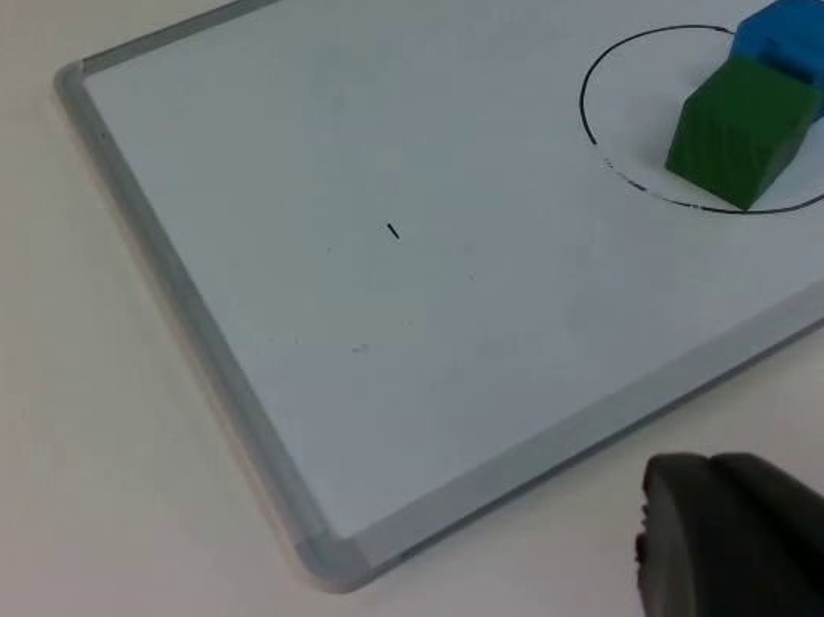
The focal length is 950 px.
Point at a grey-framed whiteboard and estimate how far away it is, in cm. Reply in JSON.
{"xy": [439, 282], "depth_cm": 48.0}
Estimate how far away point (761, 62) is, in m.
0.509
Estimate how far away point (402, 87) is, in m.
0.578
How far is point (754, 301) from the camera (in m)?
0.457
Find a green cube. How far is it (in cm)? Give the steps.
Location: (747, 121)
Edges: (709, 189), (772, 68)
Size in pixels = sqrt((772 - 709)^2 + (189 - 68)^2) = 136 px
Actual size: about 6.7 cm
Depth = focal length * actual size / size in pixels = 950 * 6.7 / 136 = 46.8 cm
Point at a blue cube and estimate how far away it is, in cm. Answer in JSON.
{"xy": [781, 36], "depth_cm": 49.8}
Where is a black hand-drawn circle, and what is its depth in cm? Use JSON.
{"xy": [688, 27], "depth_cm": 59.1}
